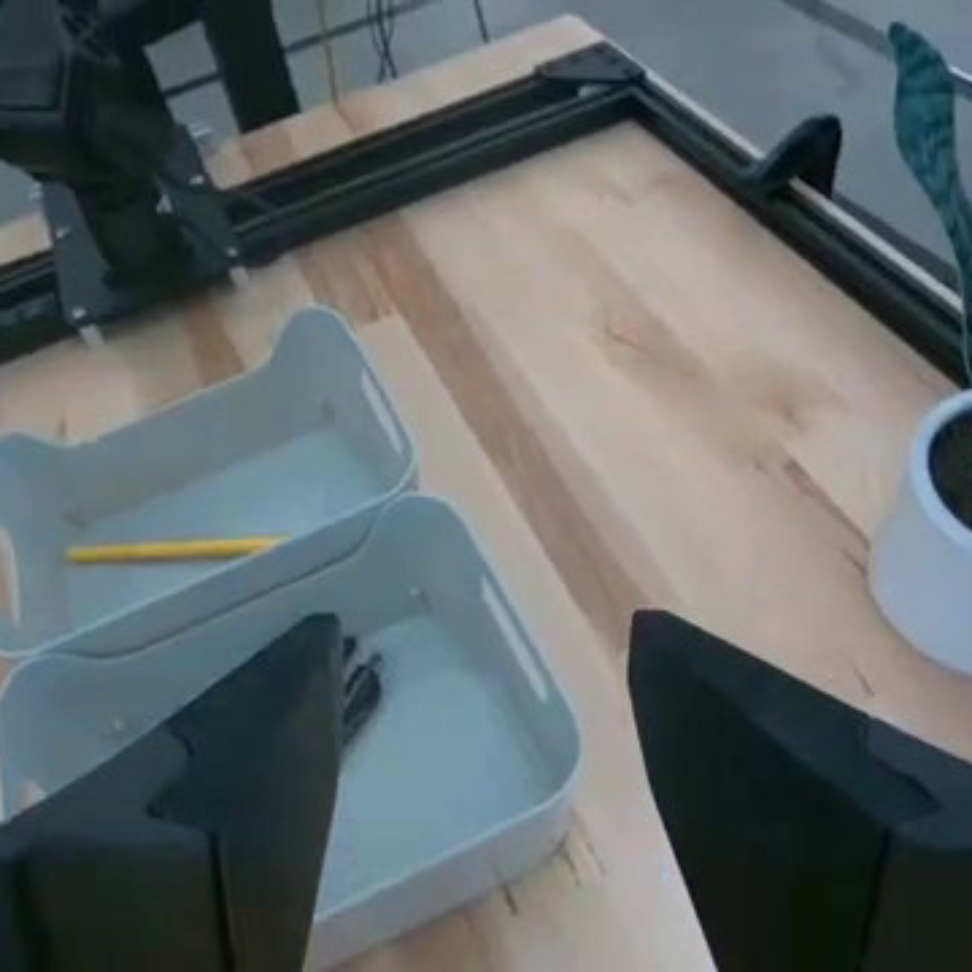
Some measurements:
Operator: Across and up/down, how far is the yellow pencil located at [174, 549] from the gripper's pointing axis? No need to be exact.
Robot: 13 cm left and 13 cm down
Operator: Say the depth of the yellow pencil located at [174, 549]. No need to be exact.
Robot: About 46 cm
